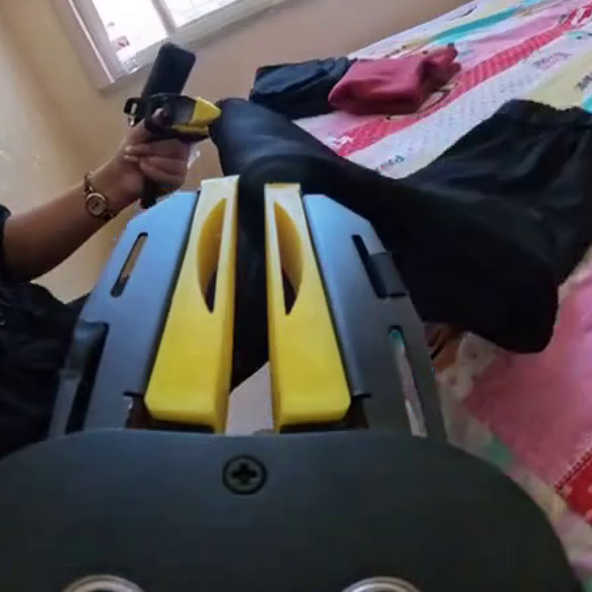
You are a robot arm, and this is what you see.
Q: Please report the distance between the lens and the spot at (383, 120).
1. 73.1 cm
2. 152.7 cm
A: 1.
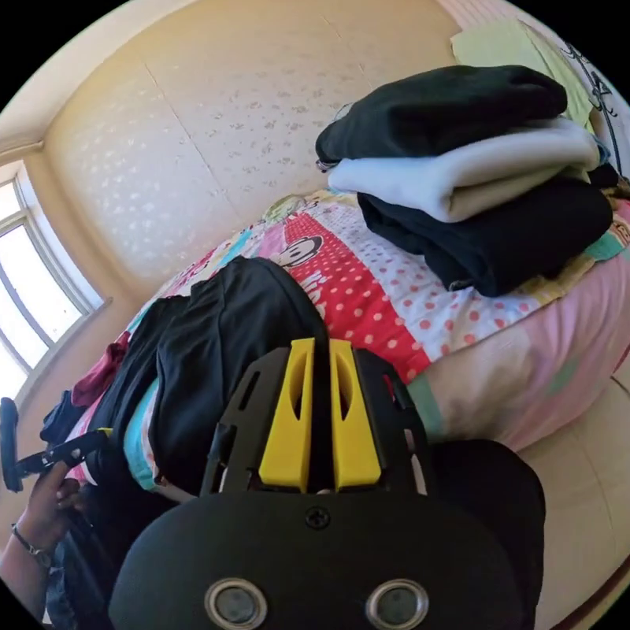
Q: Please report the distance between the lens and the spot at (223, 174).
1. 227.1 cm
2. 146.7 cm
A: 2.
